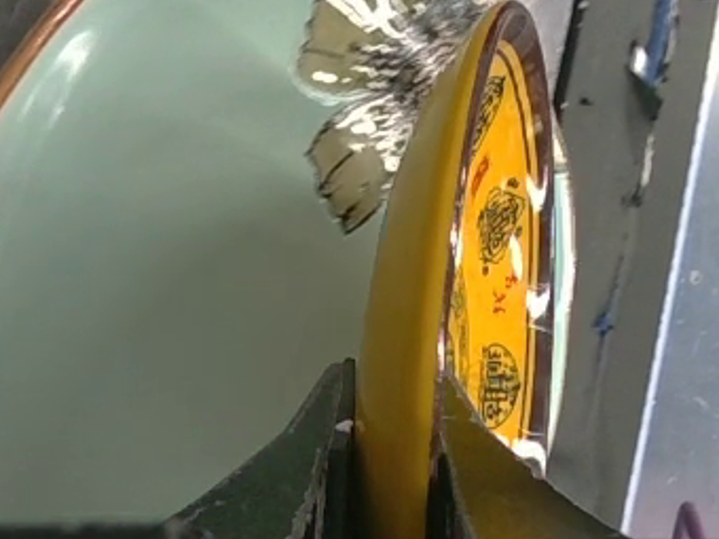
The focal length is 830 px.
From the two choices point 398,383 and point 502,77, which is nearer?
point 398,383

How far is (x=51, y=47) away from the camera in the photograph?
13.7 centimetres

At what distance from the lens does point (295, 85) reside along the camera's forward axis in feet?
0.63

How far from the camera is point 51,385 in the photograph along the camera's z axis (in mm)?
153

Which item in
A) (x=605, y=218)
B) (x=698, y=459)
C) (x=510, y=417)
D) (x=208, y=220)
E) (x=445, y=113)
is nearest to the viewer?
(x=445, y=113)

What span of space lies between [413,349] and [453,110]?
3.9cm

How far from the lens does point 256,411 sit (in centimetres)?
19.4

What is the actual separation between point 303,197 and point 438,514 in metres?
0.12

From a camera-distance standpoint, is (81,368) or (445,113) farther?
(81,368)

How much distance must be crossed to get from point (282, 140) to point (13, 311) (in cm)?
7.4

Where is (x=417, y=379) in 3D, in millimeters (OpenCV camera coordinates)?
(7, 14, 103)

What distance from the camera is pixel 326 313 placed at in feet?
0.68

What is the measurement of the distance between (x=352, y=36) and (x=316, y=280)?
5.9 centimetres

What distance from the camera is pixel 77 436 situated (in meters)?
0.16

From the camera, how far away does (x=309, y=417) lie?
0.12m

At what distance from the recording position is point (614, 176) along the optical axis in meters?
0.35

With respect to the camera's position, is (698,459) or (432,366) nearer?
(432,366)

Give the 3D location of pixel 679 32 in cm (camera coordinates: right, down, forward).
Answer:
(14.9, -11.0, 37.8)

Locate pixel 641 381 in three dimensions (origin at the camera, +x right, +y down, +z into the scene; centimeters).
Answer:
(13.2, 5.3, 38.2)

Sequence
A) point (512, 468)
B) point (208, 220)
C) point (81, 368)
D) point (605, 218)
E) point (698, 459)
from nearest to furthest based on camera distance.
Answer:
point (512, 468), point (81, 368), point (208, 220), point (605, 218), point (698, 459)

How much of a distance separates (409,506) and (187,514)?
2.8 centimetres

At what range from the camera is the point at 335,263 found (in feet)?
0.69

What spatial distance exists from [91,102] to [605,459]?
291 millimetres
